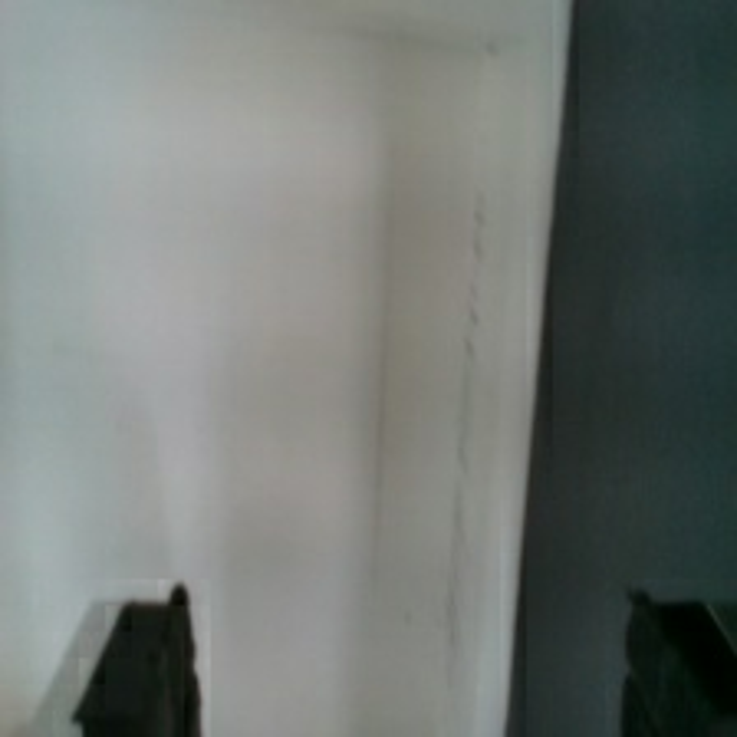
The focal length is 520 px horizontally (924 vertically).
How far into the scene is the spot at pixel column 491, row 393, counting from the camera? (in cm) 19.5 cm.
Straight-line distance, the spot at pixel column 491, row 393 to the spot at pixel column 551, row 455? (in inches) 1.1 in.
